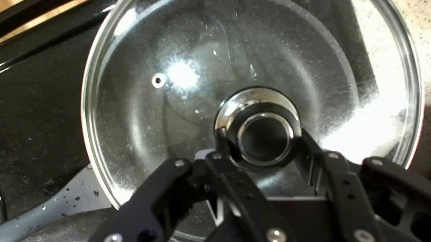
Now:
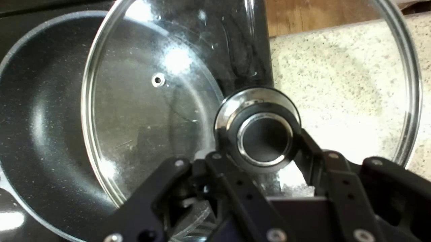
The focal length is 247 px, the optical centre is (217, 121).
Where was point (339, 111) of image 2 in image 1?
[419, 44]
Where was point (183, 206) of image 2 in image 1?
on the gripper
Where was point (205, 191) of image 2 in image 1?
on the gripper
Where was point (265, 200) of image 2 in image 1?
on the gripper
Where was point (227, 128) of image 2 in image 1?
moved
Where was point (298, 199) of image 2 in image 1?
on the gripper
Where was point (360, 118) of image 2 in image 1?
out of view
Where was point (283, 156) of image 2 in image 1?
moved
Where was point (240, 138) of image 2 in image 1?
moved
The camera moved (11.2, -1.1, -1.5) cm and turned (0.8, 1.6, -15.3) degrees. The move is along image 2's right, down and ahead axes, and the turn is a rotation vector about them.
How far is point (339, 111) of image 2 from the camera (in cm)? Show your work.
Same point in image 1: (419, 44)
Lens distortion: small
Corrected for the turn = (419, 44) rotated by (-0.8, -1.6, 15.3) degrees = (420, 103)
Parallax in x = 420 - 339 = 81 px
Pixels from centre = 420 - 217 = 203 px
Depth = (focal length * move right - pixels from centre * move ahead) / parallax = (247 * 11.2 - 203 * (-1.5)) / 81 = (2766.4 - (-304.5)) / 81 = 3070.9 / 81 = 37.9 cm
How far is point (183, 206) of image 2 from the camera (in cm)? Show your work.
Same point in image 1: it moves with the camera, so can't triangulate
Estimated depth: about 11.7 cm
